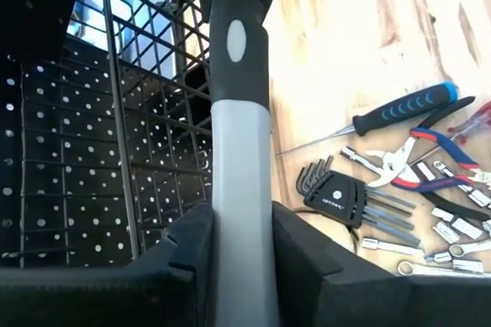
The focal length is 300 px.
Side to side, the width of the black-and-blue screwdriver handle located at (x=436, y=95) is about 3 cm.
